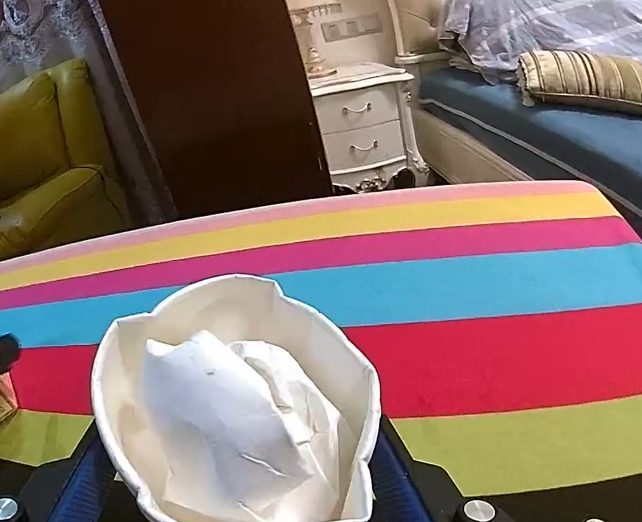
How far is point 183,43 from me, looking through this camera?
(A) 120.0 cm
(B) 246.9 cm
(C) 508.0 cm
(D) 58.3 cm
(D)
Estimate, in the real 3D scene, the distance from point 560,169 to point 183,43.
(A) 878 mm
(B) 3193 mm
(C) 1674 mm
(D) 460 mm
(A)
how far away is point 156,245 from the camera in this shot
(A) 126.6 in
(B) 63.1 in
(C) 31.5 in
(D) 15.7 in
(D)
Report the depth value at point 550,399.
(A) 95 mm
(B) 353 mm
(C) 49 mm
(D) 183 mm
(D)
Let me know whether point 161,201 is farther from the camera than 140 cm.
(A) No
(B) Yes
(B)
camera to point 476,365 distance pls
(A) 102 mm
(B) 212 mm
(B)
